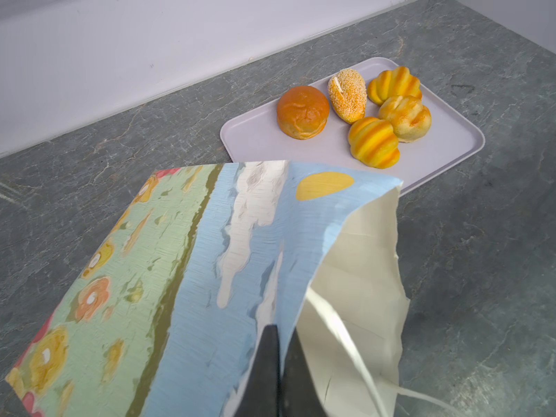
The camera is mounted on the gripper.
Give the vector from the gripper fingertips to the round brown bun in cm, in the camera frame with x right, y down, z forward.
Answer: (4.9, -20.9, 29.5)
